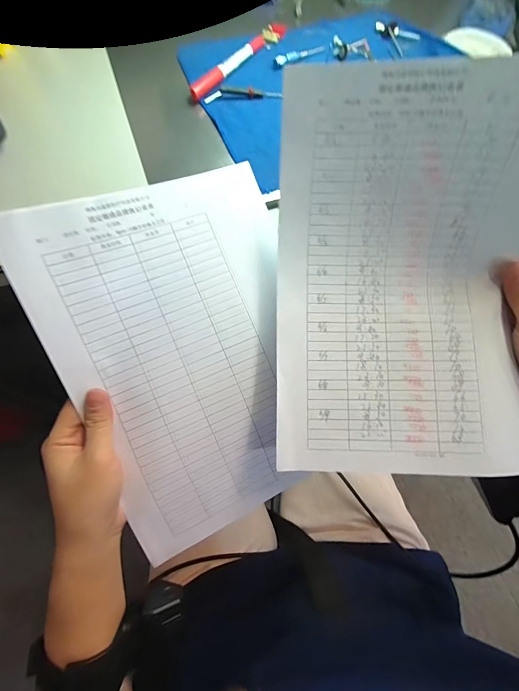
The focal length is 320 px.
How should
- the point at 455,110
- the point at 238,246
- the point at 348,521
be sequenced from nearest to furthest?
the point at 455,110
the point at 238,246
the point at 348,521

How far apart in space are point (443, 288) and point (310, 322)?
11.4cm

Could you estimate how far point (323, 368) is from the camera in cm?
26.1

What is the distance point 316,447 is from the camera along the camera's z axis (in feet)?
0.83

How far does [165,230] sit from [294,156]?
0.389ft

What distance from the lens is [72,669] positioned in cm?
22.5

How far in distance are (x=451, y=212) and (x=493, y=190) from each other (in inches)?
1.10

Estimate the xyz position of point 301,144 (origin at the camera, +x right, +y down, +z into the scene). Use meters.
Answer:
(0.031, -0.147, 0.238)

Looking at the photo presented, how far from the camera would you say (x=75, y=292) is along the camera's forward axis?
0.814ft

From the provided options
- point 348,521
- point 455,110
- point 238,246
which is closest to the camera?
point 455,110

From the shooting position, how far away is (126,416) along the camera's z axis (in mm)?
265

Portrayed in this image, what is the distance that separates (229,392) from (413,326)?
0.16 meters

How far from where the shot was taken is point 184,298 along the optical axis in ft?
0.91

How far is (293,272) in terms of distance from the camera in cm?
26.2

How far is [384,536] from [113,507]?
33.0 centimetres

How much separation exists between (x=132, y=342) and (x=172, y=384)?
4.8 cm

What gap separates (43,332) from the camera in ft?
0.78

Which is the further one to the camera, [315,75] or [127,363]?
[127,363]

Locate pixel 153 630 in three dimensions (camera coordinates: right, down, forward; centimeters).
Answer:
(-8.3, 22.2, 25.2)

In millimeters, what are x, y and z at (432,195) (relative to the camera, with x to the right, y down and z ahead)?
(131, -114, 245)

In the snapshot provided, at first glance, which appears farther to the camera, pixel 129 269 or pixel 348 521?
pixel 348 521

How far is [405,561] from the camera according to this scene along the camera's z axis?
39.1cm
